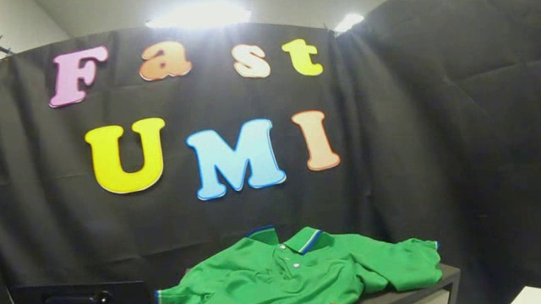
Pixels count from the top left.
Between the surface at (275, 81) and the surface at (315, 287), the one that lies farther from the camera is the surface at (275, 81).
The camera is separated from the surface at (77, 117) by 37 inches.
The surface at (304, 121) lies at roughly 47 inches from the camera.
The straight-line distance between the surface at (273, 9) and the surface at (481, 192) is 116 inches.
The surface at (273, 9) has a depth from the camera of 110 inches.
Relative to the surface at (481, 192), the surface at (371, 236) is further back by 14 inches.
